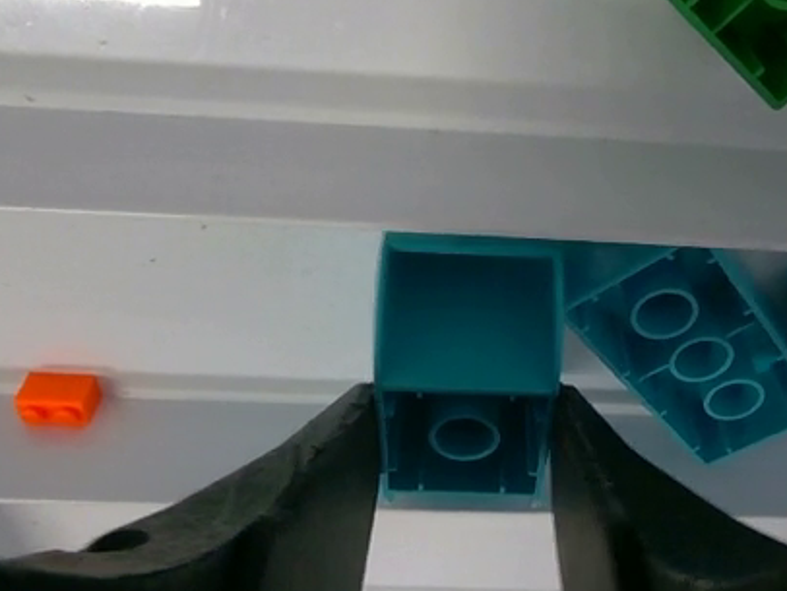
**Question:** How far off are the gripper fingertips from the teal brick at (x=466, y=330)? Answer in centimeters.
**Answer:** about 2.1 cm

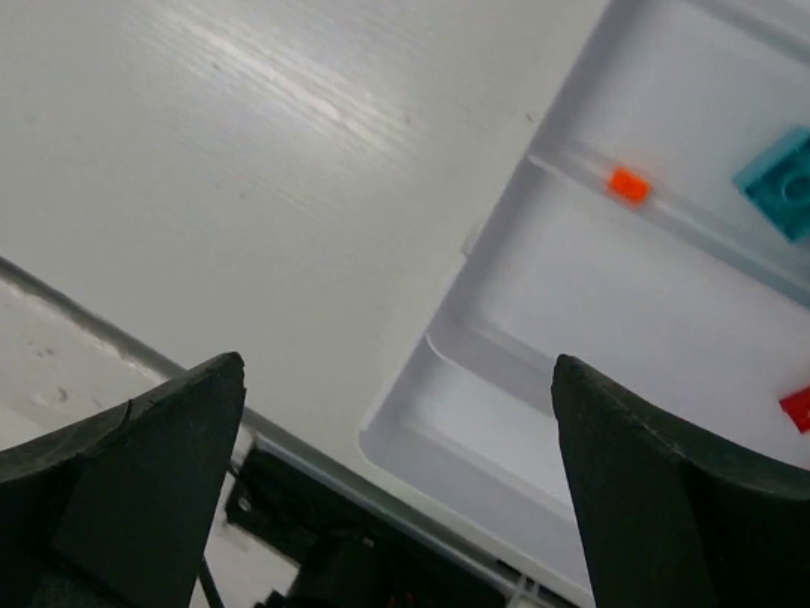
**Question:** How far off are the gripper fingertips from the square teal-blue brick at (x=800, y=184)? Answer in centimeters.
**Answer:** about 18.2 cm

